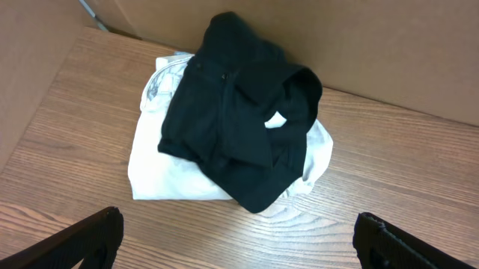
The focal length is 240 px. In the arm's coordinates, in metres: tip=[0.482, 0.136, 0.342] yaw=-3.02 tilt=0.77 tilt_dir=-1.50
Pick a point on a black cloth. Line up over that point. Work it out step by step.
Black cloth: at (240, 85)
Where the gripper would land: (229, 214)
Offset right in the picture ≈ 0.009 m
Offset up in the picture ≈ 0.170 m
Picture right, in the arm's axes = (cos(yaw), sin(yaw)) = (cos(-3.02), sin(-3.02)) = (-0.993, -0.121)
Picture up, in the arm's axes = (-sin(yaw), cos(yaw)) = (0.121, -0.993)
Move = offset right × picture right + offset up × picture up = 0.009 × (-0.993, -0.121) + 0.170 × (0.121, -0.993) = (0.012, -0.170) m
New position = tip + move = (0.482, 0.136) + (0.012, -0.170) = (0.494, -0.034) m
Length of the move = √(0.012² + (-0.170)²) = 0.170 m
Lined up before the move (within 0.02 m)? 0.170 ≥ 0.02, so no
